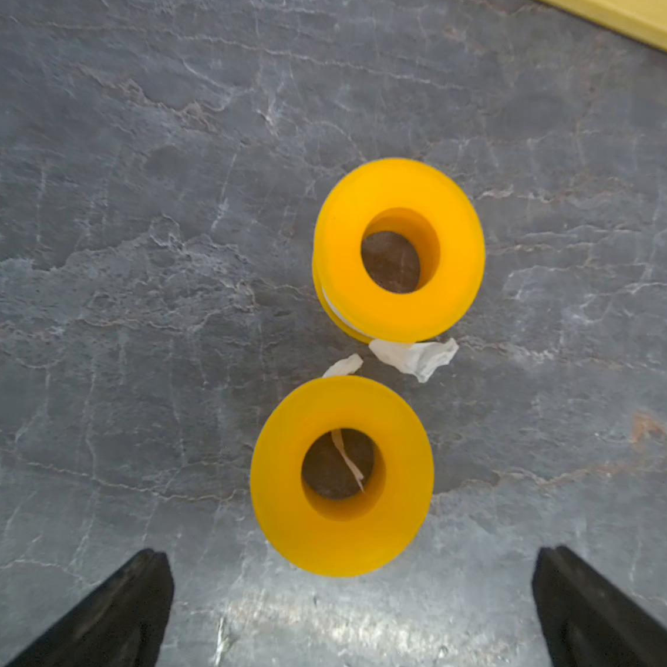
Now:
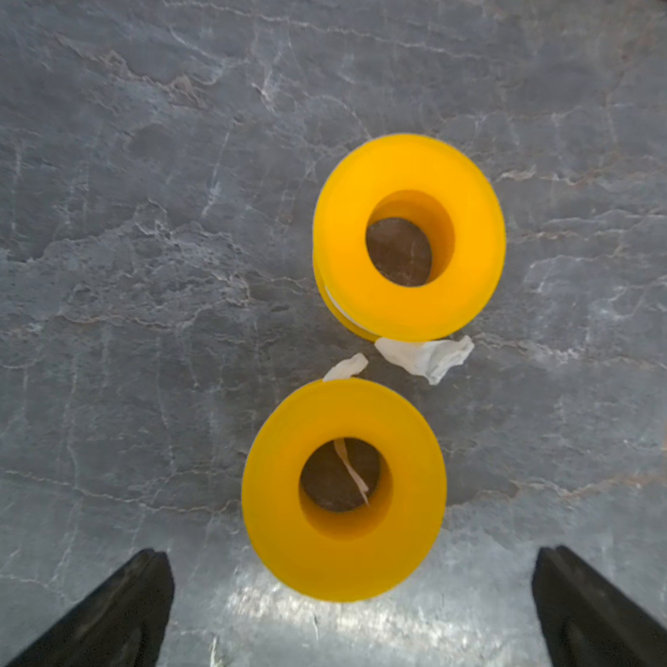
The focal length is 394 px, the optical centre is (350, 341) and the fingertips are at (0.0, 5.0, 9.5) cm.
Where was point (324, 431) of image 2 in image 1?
[324, 423]
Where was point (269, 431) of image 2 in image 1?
[273, 425]
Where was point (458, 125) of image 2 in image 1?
[444, 149]
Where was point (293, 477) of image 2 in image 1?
[295, 465]
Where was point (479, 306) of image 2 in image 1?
[463, 310]
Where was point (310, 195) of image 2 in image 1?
[310, 211]
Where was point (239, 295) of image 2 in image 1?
[245, 301]
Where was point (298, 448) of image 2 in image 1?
[300, 439]
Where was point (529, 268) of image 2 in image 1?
[508, 277]
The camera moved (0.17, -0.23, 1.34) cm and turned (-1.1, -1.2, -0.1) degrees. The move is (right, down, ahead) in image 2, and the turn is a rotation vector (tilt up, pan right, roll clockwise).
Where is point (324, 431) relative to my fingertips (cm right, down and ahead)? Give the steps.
Same point in image 1: (324, 423)
Lens distortion: small
Corrected for the turn = (324, 423) rotated by (1.1, 1.2, 0.1) degrees = (332, 415)
Parallax in y = 415 - 431 = -16 px
Pixels from centre = 415 - 341 = 74 px
Depth = (focal length × move down - pixels from centre × move ahead) / parallax = (394 × (-0.23) - 74 × 1.34) / (-16) = (-90.62 - 99.16) / (-16) = -189.78 / (-16) = 11.9 cm
Right of the camera ≈ -0.8 cm
Down from the camera ≈ 2.5 cm
Offset = (right, down, depth) - fingertips = (-0.8, 2.5, 11.9) - (0.0, 5.0, 9.5) = (-0.8, -2.5, 2.4) cm
If I closed now, would that point be between the fingertips? no
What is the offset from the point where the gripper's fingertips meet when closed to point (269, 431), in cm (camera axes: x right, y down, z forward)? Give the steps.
Same point in image 1: (273, 425)
Lens distortion: small, but non-square pixels can throw off triangulation
Depth by eye ≈ 10.9 cm
Right of the camera ≈ -2.2 cm
Down from the camera ≈ 2.3 cm
Offset = (right, down, depth) - fingertips = (-2.2, 2.3, 10.9) - (0.0, 5.0, 9.5) = (-2.2, -2.7, 1.4) cm
If I closed now, would that point be between the fingertips? no
